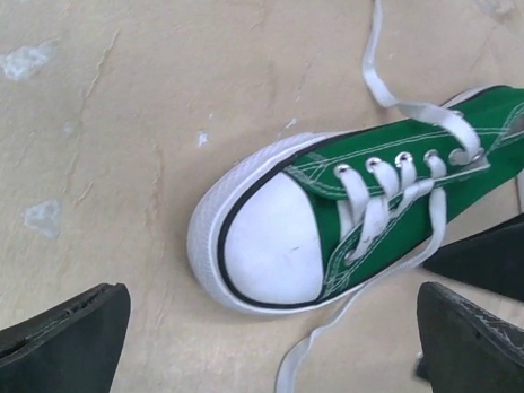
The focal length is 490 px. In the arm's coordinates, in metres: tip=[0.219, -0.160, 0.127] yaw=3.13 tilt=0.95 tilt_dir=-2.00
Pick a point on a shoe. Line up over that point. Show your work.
Shoe: pixel (375, 214)
Spot straight below the gripper: (167, 261)
Error right in the image ≈ 0.093 m
Error up in the image ≈ 0.025 m
Image right, in the arm's axes = (cos(yaw), sin(yaw)) = (cos(3.13), sin(3.13)) = (-1.000, 0.012)
Image up, in the arm's axes = (-sin(yaw), cos(yaw)) = (-0.012, -1.000)
Move = error right · image right + error up · image up = 0.093 · (-1.000, 0.012) + 0.025 · (-0.012, -1.000) = (-0.093, -0.024) m
Target = tip + move = (0.219, -0.160) + (-0.093, -0.024) = (0.126, -0.184) m
Distance to move = √((-0.093)² + (-0.024)²) = 0.096 m
Lined up before moving (within 0.02 m)? 0.096 ≥ 0.02, so no
